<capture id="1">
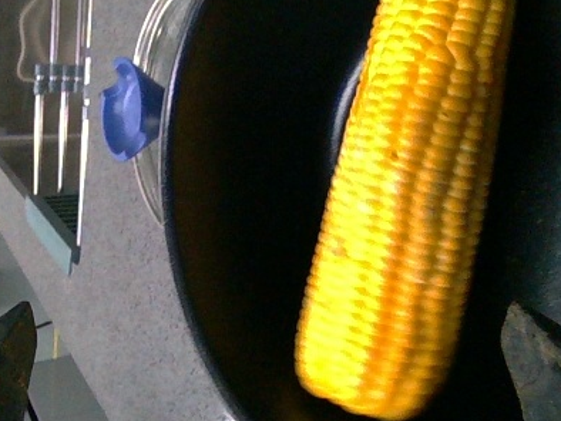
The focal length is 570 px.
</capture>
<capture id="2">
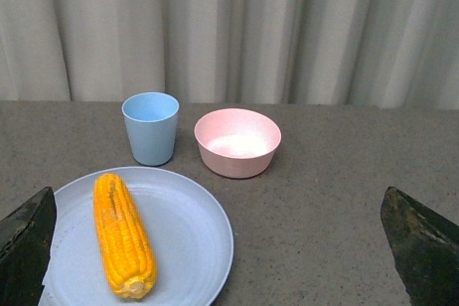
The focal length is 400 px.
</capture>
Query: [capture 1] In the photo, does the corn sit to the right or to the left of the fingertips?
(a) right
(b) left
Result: (a)
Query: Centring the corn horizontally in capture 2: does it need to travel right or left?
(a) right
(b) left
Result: (a)
